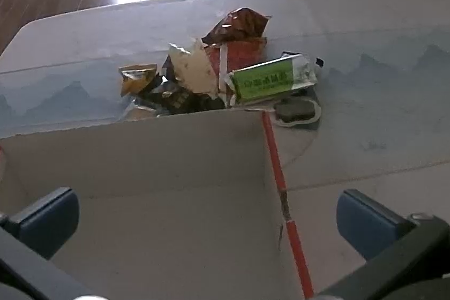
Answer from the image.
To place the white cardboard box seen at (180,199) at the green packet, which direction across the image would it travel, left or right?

Right

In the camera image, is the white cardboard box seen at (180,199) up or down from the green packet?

Down

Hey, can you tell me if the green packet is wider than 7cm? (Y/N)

N

